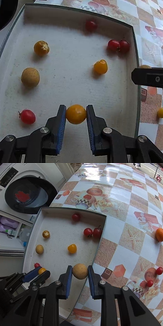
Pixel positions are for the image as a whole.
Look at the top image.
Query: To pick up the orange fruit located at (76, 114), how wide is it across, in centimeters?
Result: About 2.1 centimeters.
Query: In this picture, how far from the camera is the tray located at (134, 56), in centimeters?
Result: The camera is 17.4 centimeters from the tray located at (134, 56).
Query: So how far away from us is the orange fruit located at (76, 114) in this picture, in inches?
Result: Its depth is about 4.4 inches.
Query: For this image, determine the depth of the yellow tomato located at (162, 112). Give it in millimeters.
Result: I'd estimate 175 millimeters.
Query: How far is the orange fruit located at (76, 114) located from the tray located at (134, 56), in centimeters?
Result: It comes to 13.8 centimeters.
